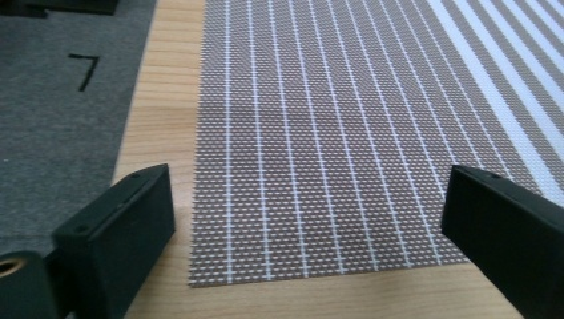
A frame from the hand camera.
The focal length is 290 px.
<question>distance from camera to the spot at pixel [468, 277]?</question>
<answer>10.5 centimetres.</answer>
<question>Tell me the distance between the camera and the mat at [319, 133].</question>
<answer>13.0 centimetres.</answer>
<question>Distance between the mat at [319, 133] and the spot at pixel [450, 190] please</question>
<answer>5.8 centimetres.</answer>
<question>Say how far the spot at pixel [491, 157] is from the spot at pixel [162, 125].</question>
<answer>15.2 centimetres.</answer>
<question>What's the distance to the spot at pixel [471, 28] from the camera position?</question>
<answer>19.1 centimetres.</answer>
